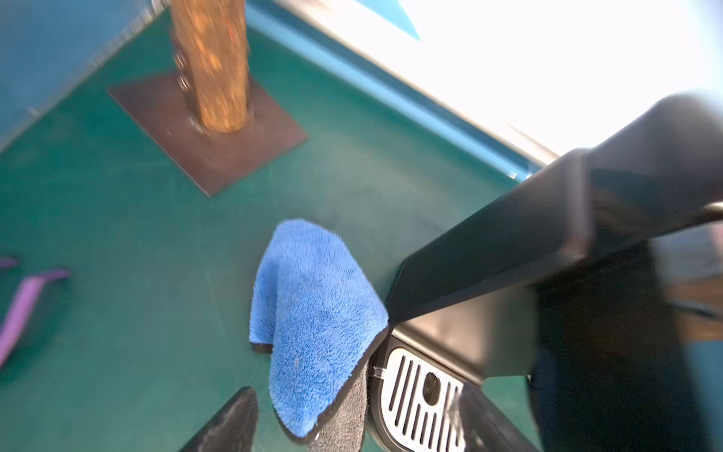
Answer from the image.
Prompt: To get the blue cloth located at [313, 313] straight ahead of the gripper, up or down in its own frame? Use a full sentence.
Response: In the end effector's frame, the vertical direction toward the blue cloth located at [313, 313] is down.

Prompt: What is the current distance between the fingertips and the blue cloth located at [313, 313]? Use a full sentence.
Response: The blue cloth located at [313, 313] sits 7.5cm from the gripper's fingertips.

